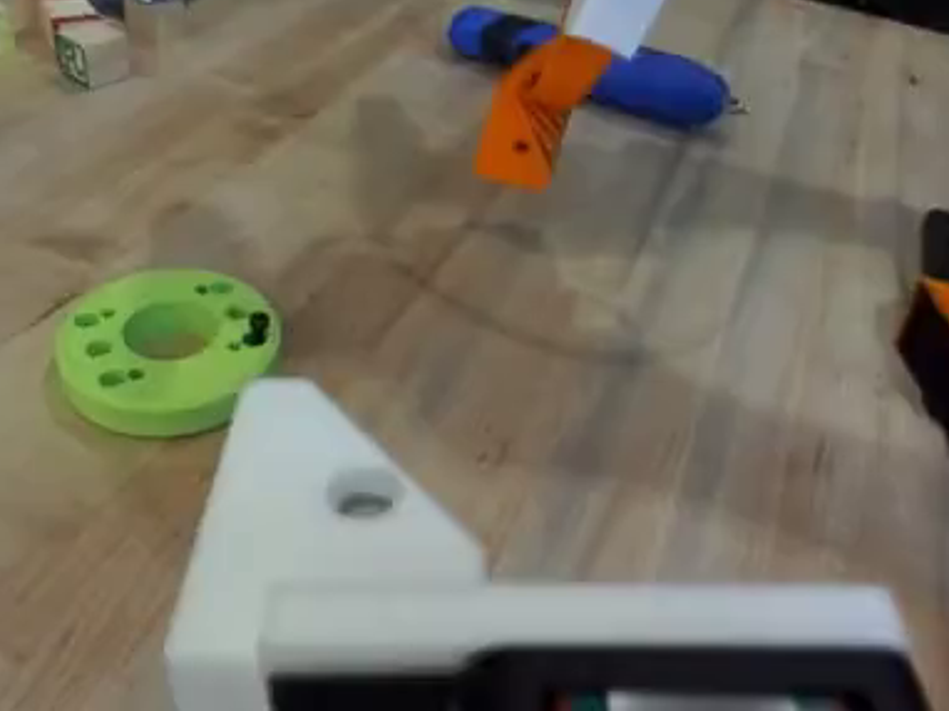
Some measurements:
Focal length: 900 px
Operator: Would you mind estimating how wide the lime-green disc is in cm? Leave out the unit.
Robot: 8
